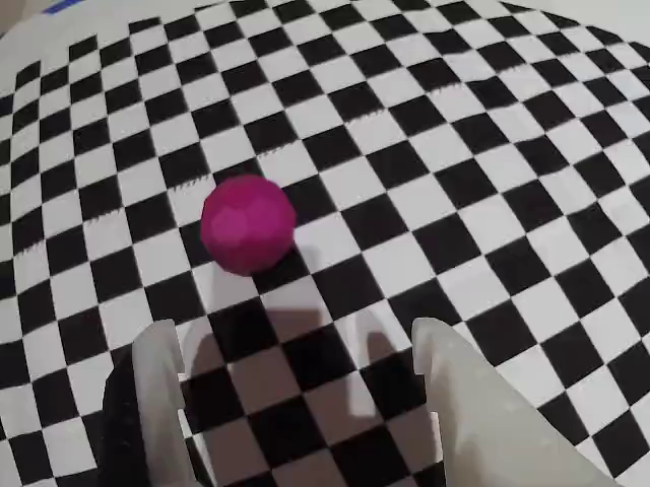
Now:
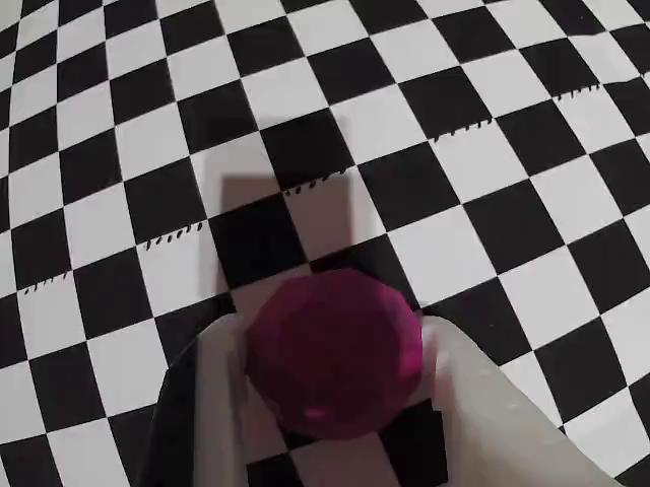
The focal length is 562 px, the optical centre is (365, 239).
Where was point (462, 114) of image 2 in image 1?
[365, 108]
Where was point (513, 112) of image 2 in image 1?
[399, 104]
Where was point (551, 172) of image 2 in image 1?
[422, 134]
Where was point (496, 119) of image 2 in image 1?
[388, 109]
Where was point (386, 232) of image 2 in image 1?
[318, 173]
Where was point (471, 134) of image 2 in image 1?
[371, 118]
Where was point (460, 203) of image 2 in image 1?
[363, 155]
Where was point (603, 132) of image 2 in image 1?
[461, 110]
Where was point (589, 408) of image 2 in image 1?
[454, 266]
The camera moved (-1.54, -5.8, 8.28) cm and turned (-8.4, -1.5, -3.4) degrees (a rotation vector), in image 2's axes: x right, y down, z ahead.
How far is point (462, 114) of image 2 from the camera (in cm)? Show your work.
Match in image 1: (365, 108)
Lens distortion: small
Without the rotation = (365, 108) rotated by (8.4, 1.5, 3.4) degrees = (391, 18)
Shift in y = 18 - 114 = -96 px
Pixels from centre = 18 - 239 = -221 px
Depth = (focal length · move down - pixels from centre · move ahead) / shift = (562 · (-5.8) - (-221) · 8.28) / (-96) = (-3259.6 - (-1829.88)) / (-96) = -1429.72 / (-96) = 14.9 cm
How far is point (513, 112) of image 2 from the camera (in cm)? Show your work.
Match in image 1: (399, 104)
Lens distortion: too large to triangulate
Depth ≈ 14.7 cm
